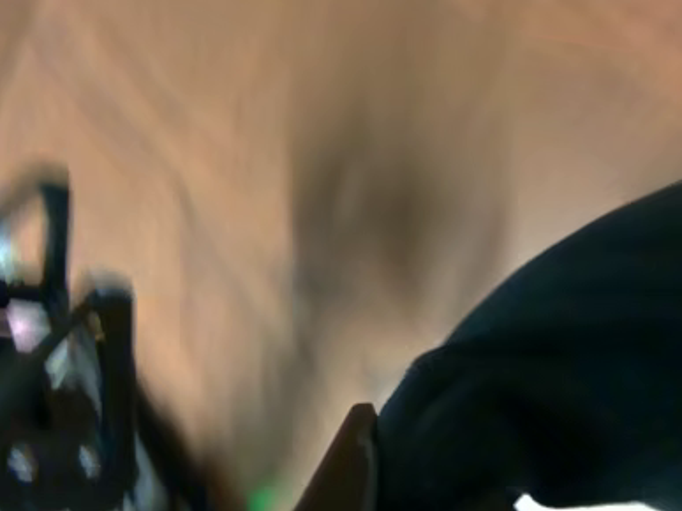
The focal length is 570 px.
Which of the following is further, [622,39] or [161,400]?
[161,400]

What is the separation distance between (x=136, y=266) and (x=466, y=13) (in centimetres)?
34.1

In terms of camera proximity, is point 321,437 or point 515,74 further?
point 321,437

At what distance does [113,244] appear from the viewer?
20.78 inches

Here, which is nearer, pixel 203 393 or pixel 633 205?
pixel 633 205

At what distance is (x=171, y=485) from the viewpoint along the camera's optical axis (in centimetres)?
43.5

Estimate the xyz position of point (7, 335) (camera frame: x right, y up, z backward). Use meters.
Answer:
(-0.144, -0.035, -0.266)

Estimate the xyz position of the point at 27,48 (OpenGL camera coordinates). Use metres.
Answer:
(-0.344, 0.230, -0.660)

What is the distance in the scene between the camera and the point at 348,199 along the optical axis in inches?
14.28

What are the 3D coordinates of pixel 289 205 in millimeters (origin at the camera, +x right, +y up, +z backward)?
(-33, 34, -394)

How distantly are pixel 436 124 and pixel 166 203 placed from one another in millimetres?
254

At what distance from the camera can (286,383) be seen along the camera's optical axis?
0.389 meters

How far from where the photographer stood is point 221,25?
1.478 ft

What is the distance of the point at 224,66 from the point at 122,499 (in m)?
0.324

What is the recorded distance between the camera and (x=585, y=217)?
0.269 m

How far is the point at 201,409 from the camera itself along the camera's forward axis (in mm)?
442

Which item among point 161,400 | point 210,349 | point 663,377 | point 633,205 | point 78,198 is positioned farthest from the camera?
point 78,198

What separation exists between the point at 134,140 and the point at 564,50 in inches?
14.88

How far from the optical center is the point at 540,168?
0.284m

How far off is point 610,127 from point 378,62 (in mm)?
152

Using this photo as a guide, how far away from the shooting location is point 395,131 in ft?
1.122

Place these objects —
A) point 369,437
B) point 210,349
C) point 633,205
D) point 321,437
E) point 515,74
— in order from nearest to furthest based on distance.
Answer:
1. point 369,437
2. point 633,205
3. point 515,74
4. point 321,437
5. point 210,349

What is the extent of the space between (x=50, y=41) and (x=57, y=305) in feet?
1.489
